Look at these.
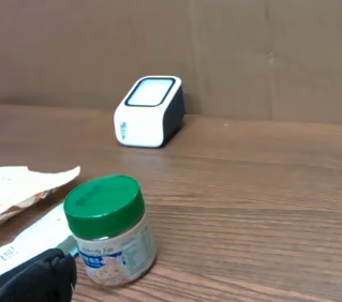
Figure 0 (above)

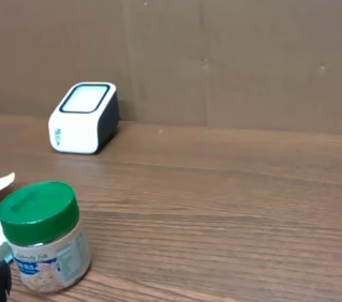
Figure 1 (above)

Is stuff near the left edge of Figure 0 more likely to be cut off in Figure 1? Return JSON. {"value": "yes"}
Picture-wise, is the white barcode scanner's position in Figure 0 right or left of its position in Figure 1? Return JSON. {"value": "right"}
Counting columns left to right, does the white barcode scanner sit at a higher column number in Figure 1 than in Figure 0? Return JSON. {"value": "no"}
